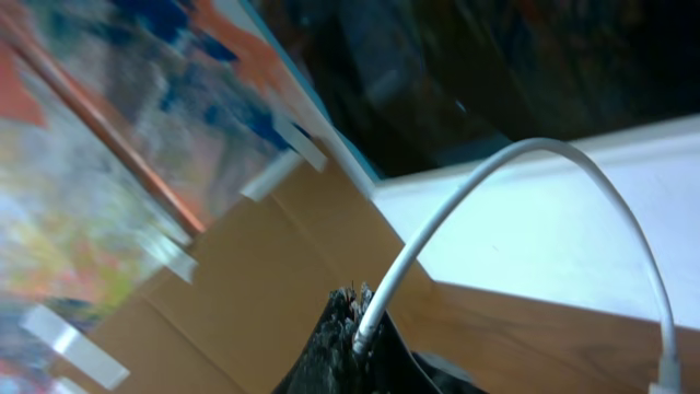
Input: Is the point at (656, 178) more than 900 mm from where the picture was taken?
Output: no
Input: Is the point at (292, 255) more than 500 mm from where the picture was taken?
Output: yes
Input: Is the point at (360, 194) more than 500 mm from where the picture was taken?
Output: yes
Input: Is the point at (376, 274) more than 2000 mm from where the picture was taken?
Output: no
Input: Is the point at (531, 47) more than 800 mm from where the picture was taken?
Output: yes
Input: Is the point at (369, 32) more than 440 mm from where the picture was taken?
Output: yes
